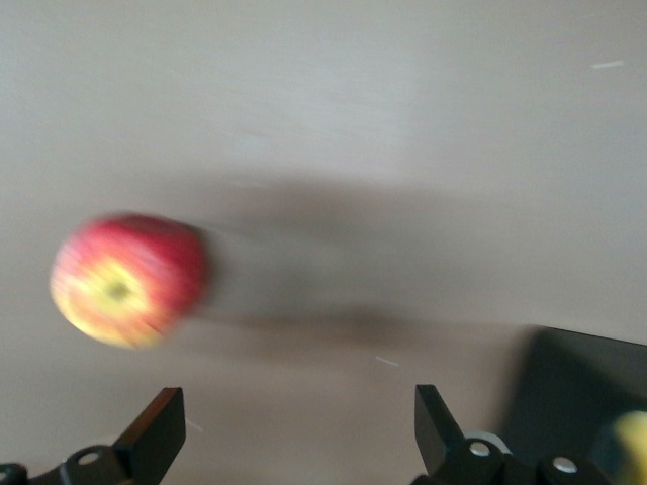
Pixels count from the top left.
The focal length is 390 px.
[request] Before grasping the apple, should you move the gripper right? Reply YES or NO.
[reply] NO
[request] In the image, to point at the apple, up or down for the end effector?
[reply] Up
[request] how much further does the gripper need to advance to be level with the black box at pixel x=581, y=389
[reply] 0.039 meters
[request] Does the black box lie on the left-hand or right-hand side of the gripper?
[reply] Right
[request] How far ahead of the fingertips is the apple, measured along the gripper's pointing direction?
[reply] 0.033 meters
